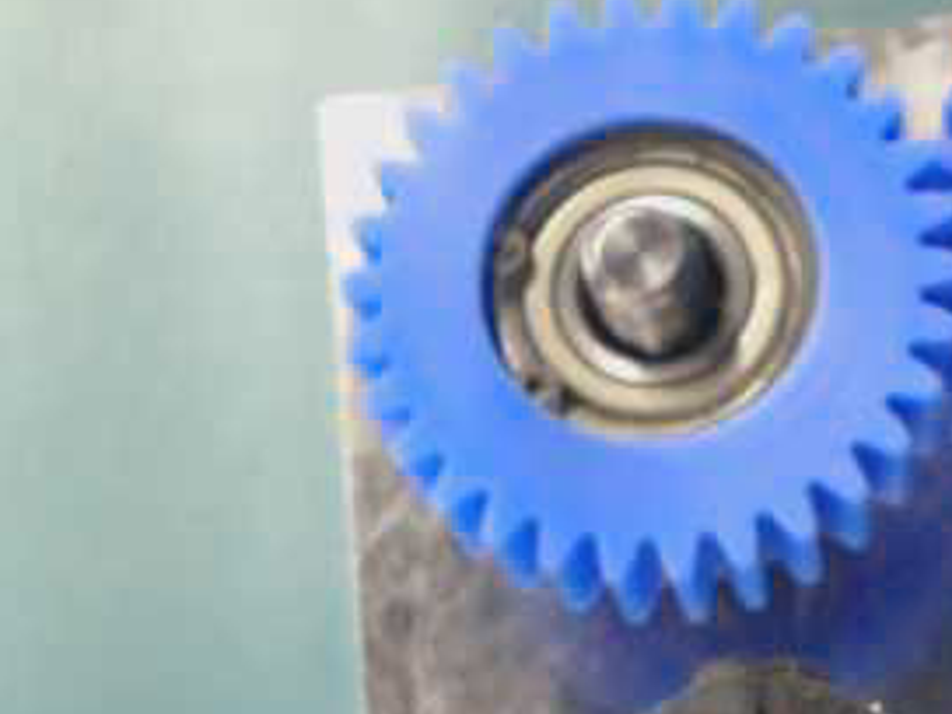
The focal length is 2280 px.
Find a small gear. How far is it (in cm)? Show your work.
Position in the image: (659, 330)
Edge pixels: (383, 180), (929, 418)
Size in the image = √((929 - 383)² + (418 - 180)²) = 596 px
Physical size ≈ 6.2 cm
Distance from the camera = focal length · physical size / size in the image = 2280 · 6.2 / 596 = 23.7 cm
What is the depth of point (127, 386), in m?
0.311
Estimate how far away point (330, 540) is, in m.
0.303
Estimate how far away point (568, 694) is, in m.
0.270
